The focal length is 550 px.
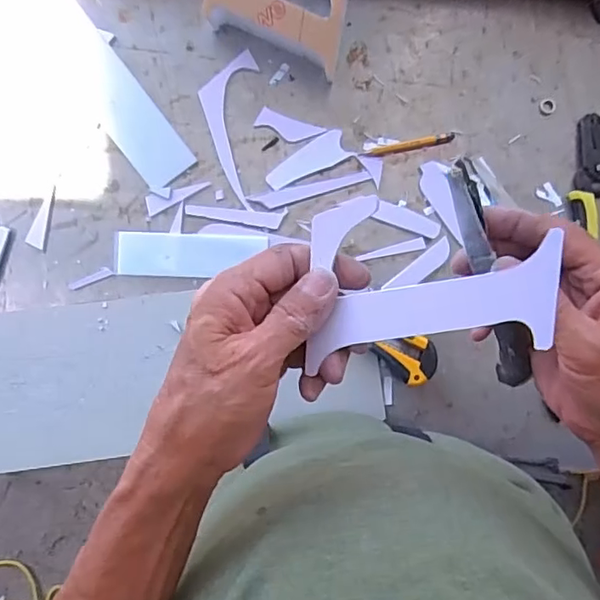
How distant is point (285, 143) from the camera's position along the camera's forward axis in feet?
1.69

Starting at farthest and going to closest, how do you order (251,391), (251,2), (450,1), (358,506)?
1. (450,1)
2. (251,2)
3. (358,506)
4. (251,391)

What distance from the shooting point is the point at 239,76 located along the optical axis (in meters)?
0.52

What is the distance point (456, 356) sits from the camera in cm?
50.9

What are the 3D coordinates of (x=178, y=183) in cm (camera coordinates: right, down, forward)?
(-11.0, -10.6, 50.6)

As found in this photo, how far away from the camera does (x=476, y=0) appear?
20.93 inches

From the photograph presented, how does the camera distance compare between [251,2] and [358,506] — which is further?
[251,2]

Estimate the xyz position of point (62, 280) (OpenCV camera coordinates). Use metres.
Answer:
(-0.212, -0.018, 0.495)

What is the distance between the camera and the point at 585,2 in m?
0.54

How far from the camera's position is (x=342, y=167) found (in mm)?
516

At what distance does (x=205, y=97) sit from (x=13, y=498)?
104.8cm

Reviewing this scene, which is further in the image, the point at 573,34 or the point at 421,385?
the point at 573,34

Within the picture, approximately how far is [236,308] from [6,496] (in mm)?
1153

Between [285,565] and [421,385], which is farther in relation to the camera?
[421,385]

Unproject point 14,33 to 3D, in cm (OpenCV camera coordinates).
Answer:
(-25.7, -24.0, 49.9)

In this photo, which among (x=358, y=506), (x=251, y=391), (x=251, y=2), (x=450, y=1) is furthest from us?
(x=450, y=1)

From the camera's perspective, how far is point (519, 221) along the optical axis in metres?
0.30

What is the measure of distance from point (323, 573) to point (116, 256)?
1.112 ft

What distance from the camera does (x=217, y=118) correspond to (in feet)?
1.68

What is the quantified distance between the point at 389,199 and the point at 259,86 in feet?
0.53

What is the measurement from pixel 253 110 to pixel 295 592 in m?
0.41

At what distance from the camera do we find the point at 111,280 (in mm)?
497

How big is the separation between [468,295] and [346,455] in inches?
5.52
